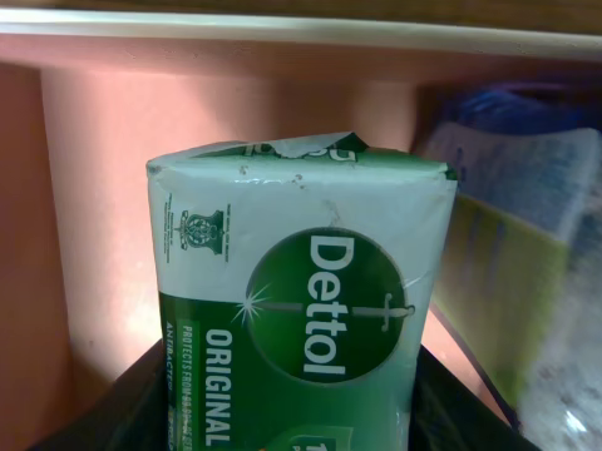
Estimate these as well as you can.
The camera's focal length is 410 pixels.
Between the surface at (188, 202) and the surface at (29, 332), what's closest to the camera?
surface at (188, 202)
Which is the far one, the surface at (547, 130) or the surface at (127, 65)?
surface at (127, 65)
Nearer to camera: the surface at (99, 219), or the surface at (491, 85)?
surface at (491, 85)
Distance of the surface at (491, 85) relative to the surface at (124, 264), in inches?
6.0
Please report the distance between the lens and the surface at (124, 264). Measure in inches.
6.7
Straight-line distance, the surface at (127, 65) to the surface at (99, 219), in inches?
2.5
